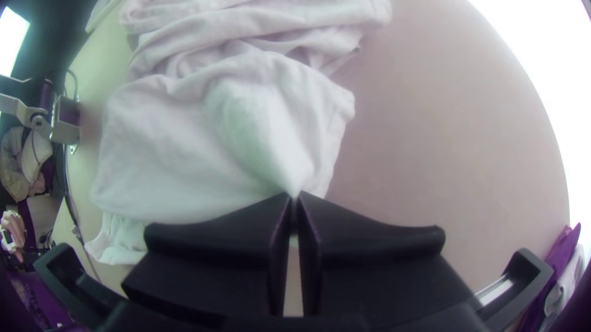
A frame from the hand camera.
The spot at pixel [259, 39] vs the spot at pixel [244, 172], which is nearer the lens?
Comparing how far the spot at pixel [259, 39] and the spot at pixel [244, 172] are from the camera, the nearer is the spot at pixel [244, 172].
Distance of the spot at pixel [343, 62] from the lens?
Along the camera's viewing axis, the spot at pixel [343, 62] is 7.2 inches out.
Give the depth of the spot at pixel [459, 136] relative to the camera.
The camera's distance to the spot at pixel [459, 136] comes out to 6.3 inches.
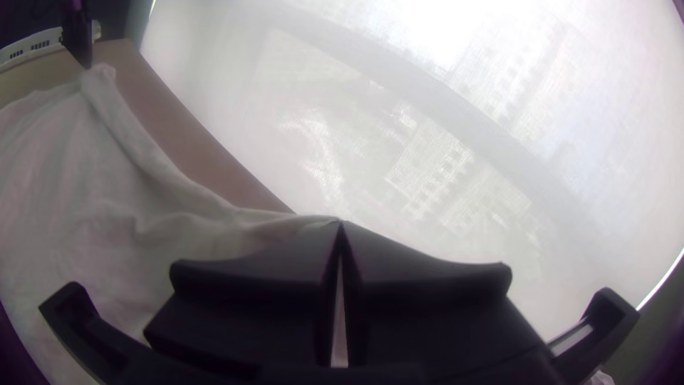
The t-shirt located at [178, 207] vs the spot at pixel [318, 16], which is nearer the lens?
Comparing how far the t-shirt located at [178, 207] and the spot at pixel [318, 16] are from the camera, the nearer is the t-shirt located at [178, 207].
Distance of the spot at pixel [440, 40] from the lens?
Along the camera's viewing axis, the spot at pixel [440, 40] is 13.6 inches out.
Give the depth of the spot at pixel [331, 155] relative to the camera.
The camera's distance to the spot at pixel [331, 155] comes out to 18.4 inches.
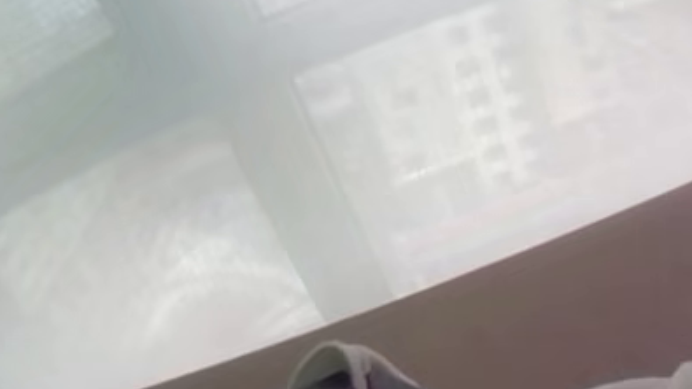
The spot at pixel [649, 221] vs the spot at pixel [167, 174], which is nearer the lens?
Comparing how far the spot at pixel [649, 221] and the spot at pixel [167, 174] are from the camera, the nearer is the spot at pixel [649, 221].
Distance of the spot at pixel [153, 275] from the lens?
Along the camera's viewing axis, the spot at pixel [153, 275] is 25.7 inches out.
Give the depth of the spot at pixel [512, 225] relative to the camera.
The camera's distance to the spot at pixel [512, 225] comes out to 26.4 inches.
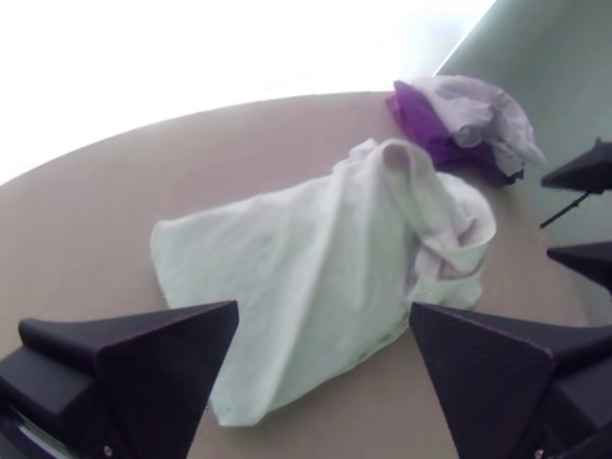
The shirt located at [275, 254] vs the spot at pixel [283, 35], which is nearer the lens?
Comparing how far the shirt located at [275, 254] and the spot at pixel [283, 35] are from the camera, the nearer is the shirt located at [275, 254].
Distance of the spot at pixel [172, 175] from the lens?
Along the camera's viewing axis, the spot at pixel [172, 175] is 10.0 inches out.
Give the depth of the spot at pixel [503, 261] relative to the camera.
The camera's distance to the spot at pixel [503, 261] comes out to 15.0 inches.
